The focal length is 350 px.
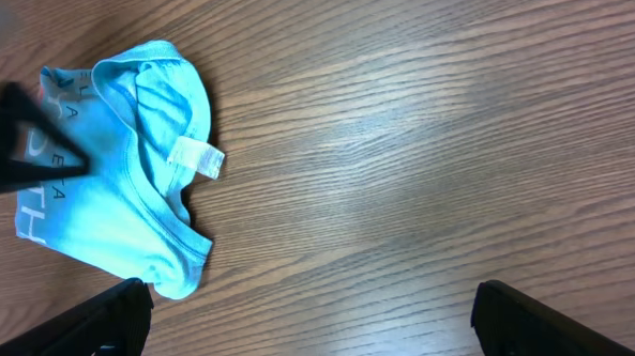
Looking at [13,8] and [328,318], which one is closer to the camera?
[328,318]

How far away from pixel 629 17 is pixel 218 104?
34.5 centimetres

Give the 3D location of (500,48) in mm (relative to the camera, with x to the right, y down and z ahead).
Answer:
(150, -106, 283)

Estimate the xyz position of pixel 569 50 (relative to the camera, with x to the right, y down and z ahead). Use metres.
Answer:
(0.199, -0.101, 0.273)

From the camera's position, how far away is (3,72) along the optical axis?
15.31 inches

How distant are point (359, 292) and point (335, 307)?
0.087 feet

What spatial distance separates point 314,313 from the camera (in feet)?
1.068

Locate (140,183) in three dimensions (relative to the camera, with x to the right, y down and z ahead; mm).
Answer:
(-156, 5, 302)

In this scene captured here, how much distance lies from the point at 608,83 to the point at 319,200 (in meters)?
0.248

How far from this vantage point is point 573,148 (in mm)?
276

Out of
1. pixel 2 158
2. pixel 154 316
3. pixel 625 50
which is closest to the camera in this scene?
pixel 2 158

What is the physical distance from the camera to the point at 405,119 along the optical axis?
0.301 m

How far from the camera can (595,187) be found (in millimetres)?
274

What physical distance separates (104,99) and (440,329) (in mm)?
353

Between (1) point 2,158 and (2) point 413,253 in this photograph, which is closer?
(1) point 2,158

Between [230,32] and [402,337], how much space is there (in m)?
0.324

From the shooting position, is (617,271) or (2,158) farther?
(617,271)

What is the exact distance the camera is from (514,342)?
79 millimetres

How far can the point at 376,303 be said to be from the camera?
313 millimetres

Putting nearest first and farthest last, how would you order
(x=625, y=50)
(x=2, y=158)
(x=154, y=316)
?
(x=2, y=158) → (x=625, y=50) → (x=154, y=316)

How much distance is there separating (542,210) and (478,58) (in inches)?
5.30

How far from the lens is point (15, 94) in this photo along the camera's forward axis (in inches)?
8.53

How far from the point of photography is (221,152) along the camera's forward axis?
1.092ft
